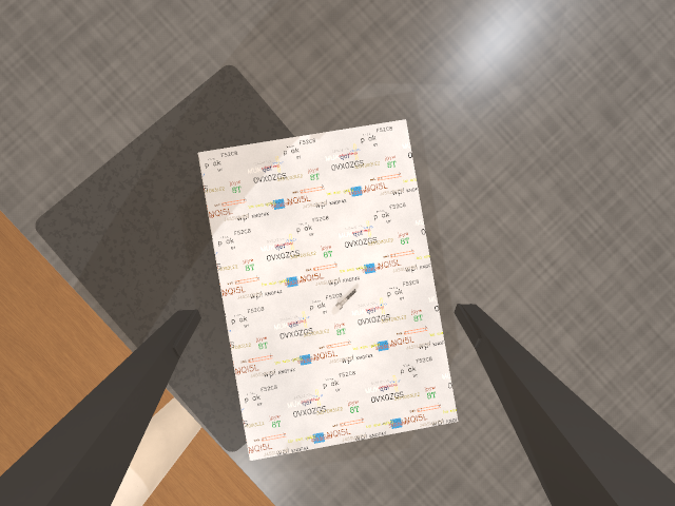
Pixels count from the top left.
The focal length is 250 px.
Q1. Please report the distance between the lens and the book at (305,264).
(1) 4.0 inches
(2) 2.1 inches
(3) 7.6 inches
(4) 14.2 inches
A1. 3

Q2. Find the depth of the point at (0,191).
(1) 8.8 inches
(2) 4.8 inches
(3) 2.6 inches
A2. 1

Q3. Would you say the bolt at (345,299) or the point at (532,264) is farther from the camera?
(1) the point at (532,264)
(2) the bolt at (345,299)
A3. 1

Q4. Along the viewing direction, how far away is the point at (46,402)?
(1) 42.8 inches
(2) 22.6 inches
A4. 1

